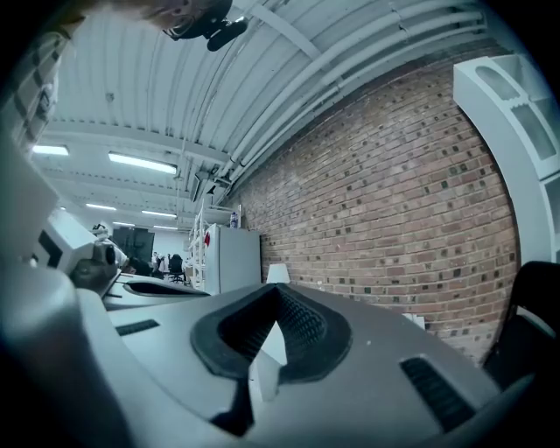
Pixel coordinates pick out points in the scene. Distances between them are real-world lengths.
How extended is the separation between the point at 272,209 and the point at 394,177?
1.219 meters

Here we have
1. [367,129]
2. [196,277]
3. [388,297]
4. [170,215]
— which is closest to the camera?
[388,297]

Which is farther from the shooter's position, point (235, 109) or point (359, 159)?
point (235, 109)

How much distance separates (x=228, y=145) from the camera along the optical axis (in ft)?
6.474

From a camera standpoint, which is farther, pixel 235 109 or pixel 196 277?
pixel 196 277

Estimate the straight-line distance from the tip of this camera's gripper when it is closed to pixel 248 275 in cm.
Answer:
142.4

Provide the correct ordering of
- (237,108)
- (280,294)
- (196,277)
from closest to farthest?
(280,294) → (237,108) → (196,277)

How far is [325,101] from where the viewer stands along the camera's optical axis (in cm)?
105.4

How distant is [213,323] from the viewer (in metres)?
0.046

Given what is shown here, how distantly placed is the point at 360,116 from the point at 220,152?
81.76 inches

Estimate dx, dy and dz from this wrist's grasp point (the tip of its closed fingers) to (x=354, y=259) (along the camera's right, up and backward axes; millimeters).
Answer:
(525, -216, -682)

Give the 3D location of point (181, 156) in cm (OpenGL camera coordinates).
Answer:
(-150.2, 99.2, -170.7)

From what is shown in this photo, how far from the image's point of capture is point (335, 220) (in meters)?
0.939

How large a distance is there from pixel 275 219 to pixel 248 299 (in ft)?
4.682

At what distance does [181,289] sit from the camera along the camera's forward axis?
12.2 cm

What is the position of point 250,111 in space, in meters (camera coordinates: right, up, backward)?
(-0.343, 1.406, -1.435)

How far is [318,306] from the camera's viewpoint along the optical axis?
6.6 centimetres

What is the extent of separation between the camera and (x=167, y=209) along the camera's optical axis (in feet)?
11.711

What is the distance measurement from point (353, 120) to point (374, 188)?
25.52 inches

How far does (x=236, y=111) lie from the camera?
141.1cm

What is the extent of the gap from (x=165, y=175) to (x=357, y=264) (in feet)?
12.235

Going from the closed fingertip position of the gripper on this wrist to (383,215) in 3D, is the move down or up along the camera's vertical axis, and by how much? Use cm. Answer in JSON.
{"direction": "up", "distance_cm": 7.4}

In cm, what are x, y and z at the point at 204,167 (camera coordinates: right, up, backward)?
(-148.9, 105.8, -242.1)

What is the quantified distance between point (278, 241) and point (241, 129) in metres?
1.684

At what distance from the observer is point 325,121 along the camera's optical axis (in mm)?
1101

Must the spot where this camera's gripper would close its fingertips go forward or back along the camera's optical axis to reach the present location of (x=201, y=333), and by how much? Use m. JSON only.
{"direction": "back", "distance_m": 0.066}

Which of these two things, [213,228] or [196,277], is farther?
[196,277]
